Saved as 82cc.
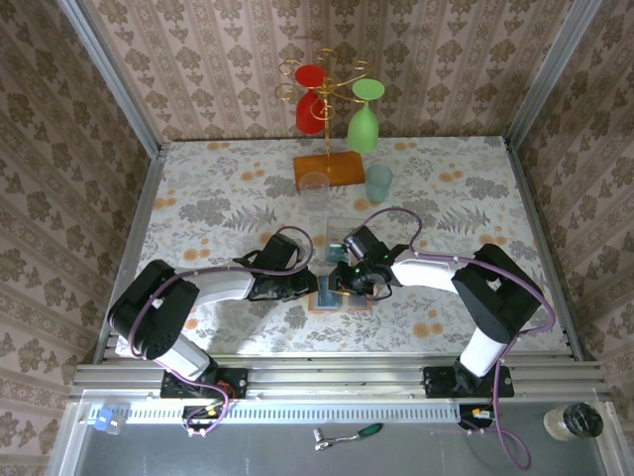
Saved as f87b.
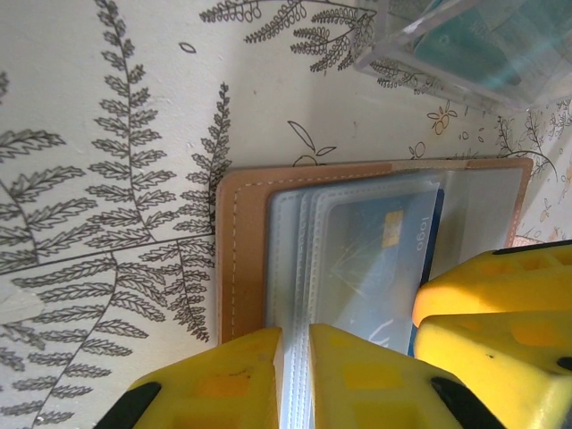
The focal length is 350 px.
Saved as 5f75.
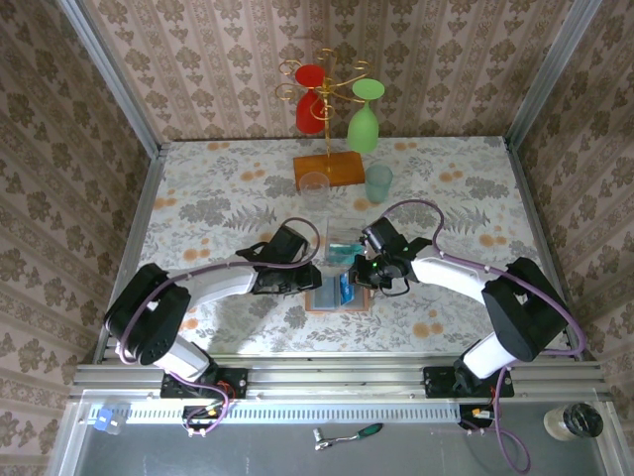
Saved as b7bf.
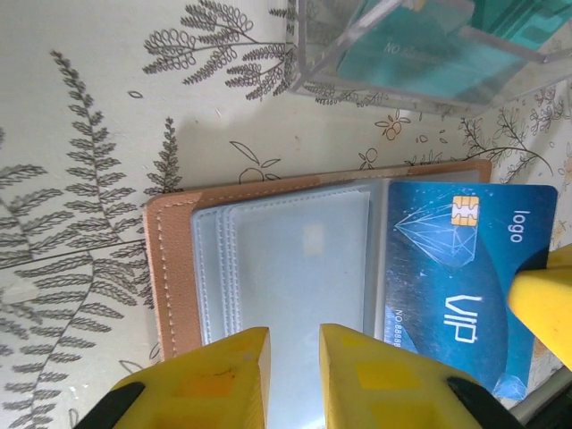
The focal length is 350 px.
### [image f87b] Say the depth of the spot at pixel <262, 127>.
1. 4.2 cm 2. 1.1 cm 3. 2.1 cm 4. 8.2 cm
4.

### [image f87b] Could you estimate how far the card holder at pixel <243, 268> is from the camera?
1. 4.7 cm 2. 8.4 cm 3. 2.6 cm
2.

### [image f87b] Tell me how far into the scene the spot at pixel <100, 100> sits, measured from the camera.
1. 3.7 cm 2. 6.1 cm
2.

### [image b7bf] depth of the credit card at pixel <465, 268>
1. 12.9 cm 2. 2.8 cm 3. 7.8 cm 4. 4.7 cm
1.

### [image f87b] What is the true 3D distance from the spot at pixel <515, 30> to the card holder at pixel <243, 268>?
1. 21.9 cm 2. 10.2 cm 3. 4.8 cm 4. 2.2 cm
2.

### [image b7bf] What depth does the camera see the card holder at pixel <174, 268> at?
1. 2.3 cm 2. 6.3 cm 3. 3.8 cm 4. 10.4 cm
4.

